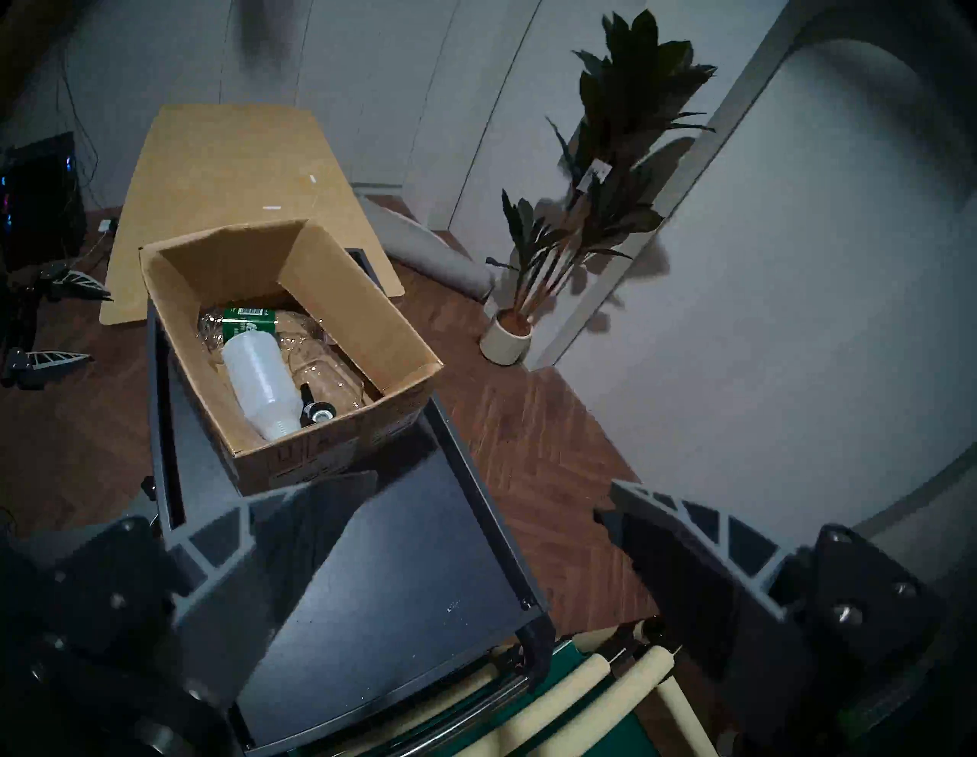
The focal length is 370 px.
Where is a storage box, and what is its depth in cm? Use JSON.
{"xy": [249, 264], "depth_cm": 49.0}
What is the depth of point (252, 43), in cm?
146.4
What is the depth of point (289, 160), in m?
1.07
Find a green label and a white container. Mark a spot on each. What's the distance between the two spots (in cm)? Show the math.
Green label: at (239, 319), depth ~ 47.3 cm
White container: at (266, 392), depth ~ 41.7 cm
Offset in the image plane ~ 12.3 cm
Depth offset = 47.3 - 41.7 = 5.6 cm
Total distance = sqrt(offset in the image plane**2 + depth offset**2) = sqrt(12.3**2 + 5.6**2) = 13.5 cm
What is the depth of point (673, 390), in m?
1.66
